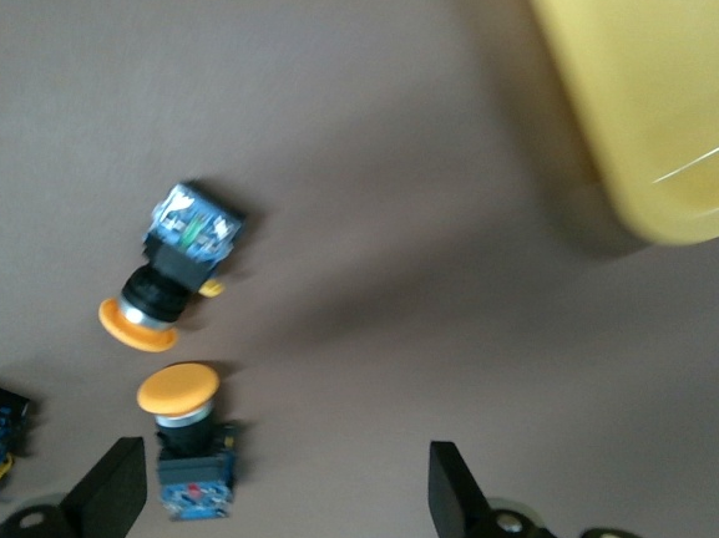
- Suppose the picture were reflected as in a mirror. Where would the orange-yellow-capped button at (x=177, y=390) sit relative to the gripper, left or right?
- Right
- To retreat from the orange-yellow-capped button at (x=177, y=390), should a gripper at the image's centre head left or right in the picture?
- Right
